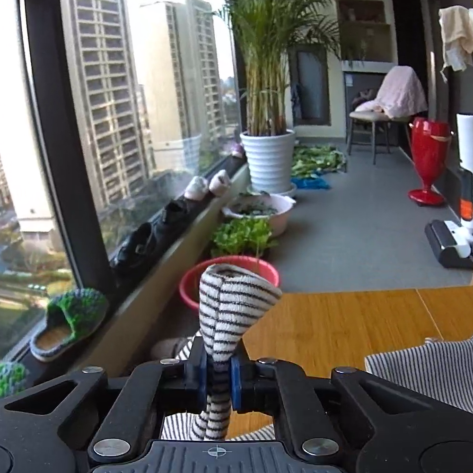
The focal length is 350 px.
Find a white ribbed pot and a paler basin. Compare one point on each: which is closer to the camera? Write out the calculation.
White ribbed pot: pixel (269, 155), depth ~ 193.2 cm
Paler basin: pixel (262, 212), depth ~ 165.7 cm
Depths: 165.7 < 193.2
Closer to the camera: paler basin
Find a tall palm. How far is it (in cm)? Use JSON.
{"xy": [271, 32], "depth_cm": 166.8}
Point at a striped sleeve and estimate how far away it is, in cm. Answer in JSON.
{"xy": [231, 307], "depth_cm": 11.4}
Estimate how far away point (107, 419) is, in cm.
6.9
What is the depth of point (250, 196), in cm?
189.9
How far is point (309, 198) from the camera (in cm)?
216.4
